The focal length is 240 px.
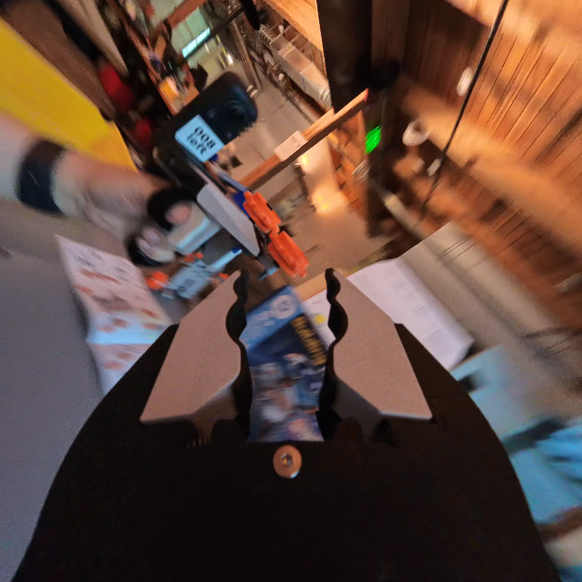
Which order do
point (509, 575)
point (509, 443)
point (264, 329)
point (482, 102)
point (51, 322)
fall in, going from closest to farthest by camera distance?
point (509, 575) → point (51, 322) → point (264, 329) → point (482, 102) → point (509, 443)

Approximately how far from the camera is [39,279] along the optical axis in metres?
0.302

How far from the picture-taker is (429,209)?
4662mm

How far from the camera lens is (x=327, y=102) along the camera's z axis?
3932 millimetres

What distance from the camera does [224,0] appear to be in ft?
16.176

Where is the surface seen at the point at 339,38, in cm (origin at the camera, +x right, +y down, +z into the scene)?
(51.2, -264.2, 255.6)

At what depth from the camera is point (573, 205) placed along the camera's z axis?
238.4 centimetres

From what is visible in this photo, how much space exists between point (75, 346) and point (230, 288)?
0.966 ft

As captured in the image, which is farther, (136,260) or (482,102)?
(482,102)

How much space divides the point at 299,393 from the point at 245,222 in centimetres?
32.2

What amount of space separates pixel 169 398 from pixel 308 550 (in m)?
0.047

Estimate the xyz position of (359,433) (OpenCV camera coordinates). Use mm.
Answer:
(16, 34, 58)

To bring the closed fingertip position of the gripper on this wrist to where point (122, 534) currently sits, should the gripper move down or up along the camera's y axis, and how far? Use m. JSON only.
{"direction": "down", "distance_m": 0.054}

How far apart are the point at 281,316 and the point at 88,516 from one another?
406 millimetres

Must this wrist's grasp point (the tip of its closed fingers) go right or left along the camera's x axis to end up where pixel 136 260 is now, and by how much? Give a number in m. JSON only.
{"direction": "left", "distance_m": 0.151}

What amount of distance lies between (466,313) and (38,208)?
16.362 feet

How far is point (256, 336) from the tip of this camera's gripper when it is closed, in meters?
0.328

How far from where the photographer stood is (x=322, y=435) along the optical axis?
38.3 cm

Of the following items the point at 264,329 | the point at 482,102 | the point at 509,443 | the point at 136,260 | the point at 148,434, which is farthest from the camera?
the point at 509,443

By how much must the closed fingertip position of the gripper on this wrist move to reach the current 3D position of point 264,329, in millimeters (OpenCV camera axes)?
(-48, 84, 305)

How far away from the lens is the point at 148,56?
129.72 inches

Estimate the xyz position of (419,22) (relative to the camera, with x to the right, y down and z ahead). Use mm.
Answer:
(1396, -2923, 2656)

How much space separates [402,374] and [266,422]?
15.94 inches

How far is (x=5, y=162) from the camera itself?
0.646 ft

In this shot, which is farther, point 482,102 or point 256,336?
point 482,102

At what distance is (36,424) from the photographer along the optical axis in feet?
0.720

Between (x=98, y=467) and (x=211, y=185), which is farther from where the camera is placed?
(x=211, y=185)
